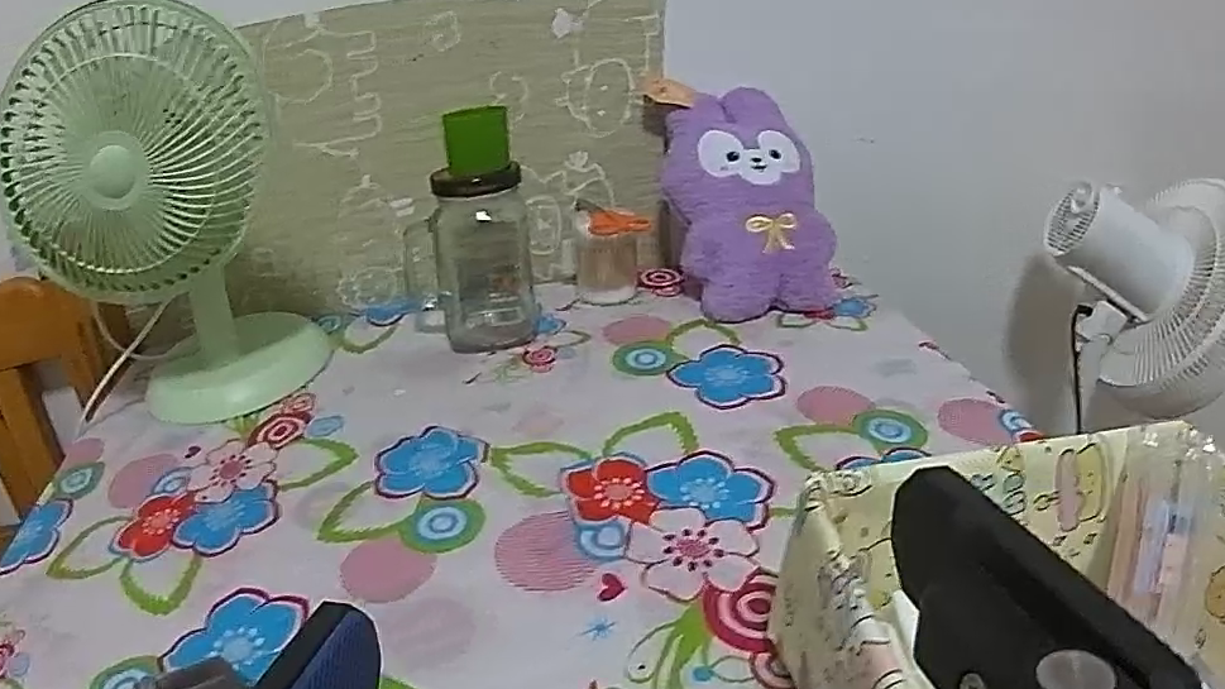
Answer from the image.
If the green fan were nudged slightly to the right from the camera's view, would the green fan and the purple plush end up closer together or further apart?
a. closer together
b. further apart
a
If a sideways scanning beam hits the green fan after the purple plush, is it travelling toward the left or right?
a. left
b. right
a
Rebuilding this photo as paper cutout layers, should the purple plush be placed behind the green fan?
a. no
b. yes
b
